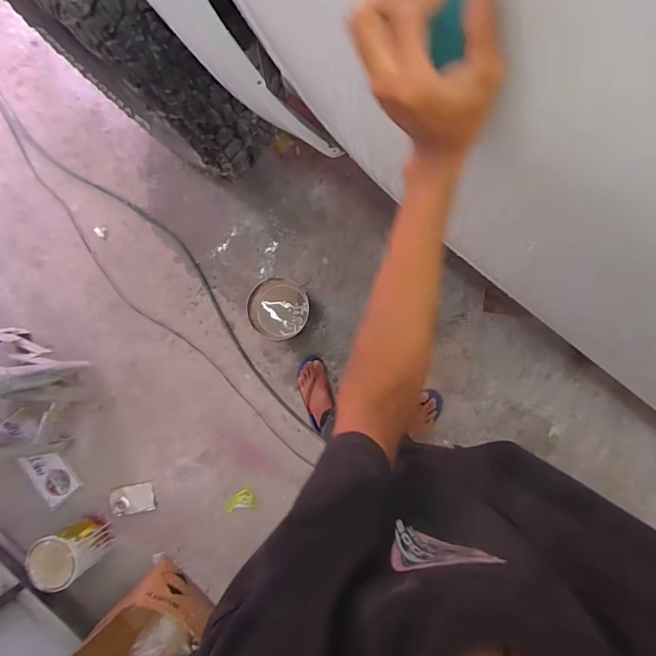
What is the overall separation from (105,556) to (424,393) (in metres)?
1.304

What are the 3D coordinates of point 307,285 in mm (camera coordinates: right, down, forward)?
(-75, -160, 1579)

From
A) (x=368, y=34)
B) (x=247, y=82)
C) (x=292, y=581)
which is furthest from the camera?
(x=247, y=82)

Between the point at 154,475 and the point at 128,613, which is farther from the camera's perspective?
the point at 154,475

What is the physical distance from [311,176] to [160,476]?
1284 millimetres

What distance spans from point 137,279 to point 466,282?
4.018 feet

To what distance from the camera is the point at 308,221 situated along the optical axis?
1.562 m

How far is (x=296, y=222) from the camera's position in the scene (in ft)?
5.088

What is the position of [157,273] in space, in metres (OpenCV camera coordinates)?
(-0.647, -0.206, 1.593)

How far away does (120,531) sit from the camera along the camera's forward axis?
1.592 m

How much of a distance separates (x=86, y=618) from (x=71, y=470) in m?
0.518

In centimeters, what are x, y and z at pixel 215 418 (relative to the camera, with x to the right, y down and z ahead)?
(-43.2, 34.6, 160.6)

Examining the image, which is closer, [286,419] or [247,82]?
[247,82]

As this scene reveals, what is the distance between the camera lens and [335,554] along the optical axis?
262mm

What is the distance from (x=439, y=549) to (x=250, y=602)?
0.157m

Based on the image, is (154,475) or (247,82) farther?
(154,475)

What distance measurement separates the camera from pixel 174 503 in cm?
159.4

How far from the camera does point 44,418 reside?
1.419 metres

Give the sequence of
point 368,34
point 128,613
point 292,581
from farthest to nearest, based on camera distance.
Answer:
point 128,613 > point 368,34 > point 292,581

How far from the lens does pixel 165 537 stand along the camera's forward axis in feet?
5.206

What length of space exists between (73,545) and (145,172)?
137.4 cm

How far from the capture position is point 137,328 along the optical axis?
1626mm

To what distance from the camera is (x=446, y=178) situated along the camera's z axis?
0.368m
